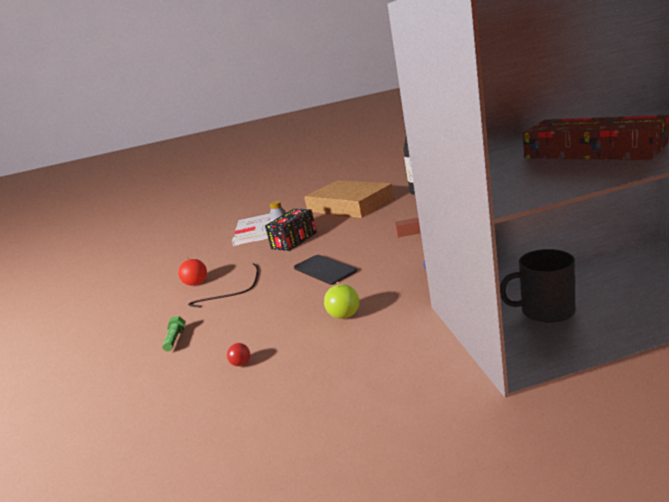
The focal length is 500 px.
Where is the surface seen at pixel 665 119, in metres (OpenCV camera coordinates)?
(0.441, -0.176, 0.663)

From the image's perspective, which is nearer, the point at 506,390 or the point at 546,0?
the point at 506,390

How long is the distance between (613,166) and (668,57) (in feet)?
1.113

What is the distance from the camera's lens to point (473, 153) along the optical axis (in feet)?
1.859

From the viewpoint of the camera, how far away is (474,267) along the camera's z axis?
25.78 inches

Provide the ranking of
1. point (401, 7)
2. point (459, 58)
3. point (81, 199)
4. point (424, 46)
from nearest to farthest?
point (459, 58) < point (424, 46) < point (401, 7) < point (81, 199)

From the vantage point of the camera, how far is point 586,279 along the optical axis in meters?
0.884

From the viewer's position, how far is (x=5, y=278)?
157.7 cm

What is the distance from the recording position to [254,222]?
1535 millimetres

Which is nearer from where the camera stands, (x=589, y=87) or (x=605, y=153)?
(x=605, y=153)

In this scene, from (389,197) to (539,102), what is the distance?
2.340 ft

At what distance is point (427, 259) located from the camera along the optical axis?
2.822 feet

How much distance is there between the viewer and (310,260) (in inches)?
47.37

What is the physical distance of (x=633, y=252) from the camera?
3.068ft

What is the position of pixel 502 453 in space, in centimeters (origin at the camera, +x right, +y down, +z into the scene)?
(19.7, 23.8, 58.8)

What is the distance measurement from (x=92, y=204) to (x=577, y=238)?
82.30 inches

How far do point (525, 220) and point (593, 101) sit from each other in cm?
22.4

